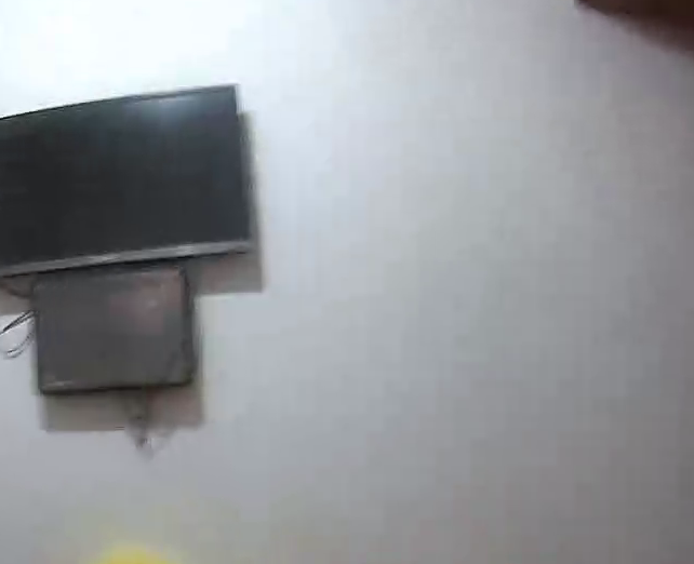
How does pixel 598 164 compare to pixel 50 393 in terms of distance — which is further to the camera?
pixel 598 164

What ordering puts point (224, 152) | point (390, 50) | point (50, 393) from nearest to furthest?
point (50, 393), point (224, 152), point (390, 50)

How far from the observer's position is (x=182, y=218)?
5.190 feet

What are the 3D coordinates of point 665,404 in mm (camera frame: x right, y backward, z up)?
(933, -1755, -280)

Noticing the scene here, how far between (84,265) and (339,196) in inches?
25.89

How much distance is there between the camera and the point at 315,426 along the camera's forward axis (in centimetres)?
161.7

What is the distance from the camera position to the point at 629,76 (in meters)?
1.890

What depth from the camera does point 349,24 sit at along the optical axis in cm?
178.8

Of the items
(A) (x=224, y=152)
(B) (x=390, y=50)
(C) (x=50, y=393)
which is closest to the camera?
(C) (x=50, y=393)

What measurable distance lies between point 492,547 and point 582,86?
4.321 feet

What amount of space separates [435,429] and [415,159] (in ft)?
2.265

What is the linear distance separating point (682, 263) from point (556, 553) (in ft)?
2.981

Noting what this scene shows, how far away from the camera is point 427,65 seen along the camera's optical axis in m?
1.798

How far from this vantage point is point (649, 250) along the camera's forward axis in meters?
1.809

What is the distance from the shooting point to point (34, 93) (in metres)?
1.655

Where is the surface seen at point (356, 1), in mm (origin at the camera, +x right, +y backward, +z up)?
(73, -1803, 802)

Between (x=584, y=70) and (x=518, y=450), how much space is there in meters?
1.116

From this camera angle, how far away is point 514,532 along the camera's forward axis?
1.653 metres

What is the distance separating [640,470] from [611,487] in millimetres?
108

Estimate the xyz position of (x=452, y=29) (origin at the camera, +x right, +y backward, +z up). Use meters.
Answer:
(0.337, -1.827, 0.730)

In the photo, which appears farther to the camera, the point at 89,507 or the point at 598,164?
the point at 598,164

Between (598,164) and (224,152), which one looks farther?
(598,164)

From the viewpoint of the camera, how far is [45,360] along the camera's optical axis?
1480 millimetres
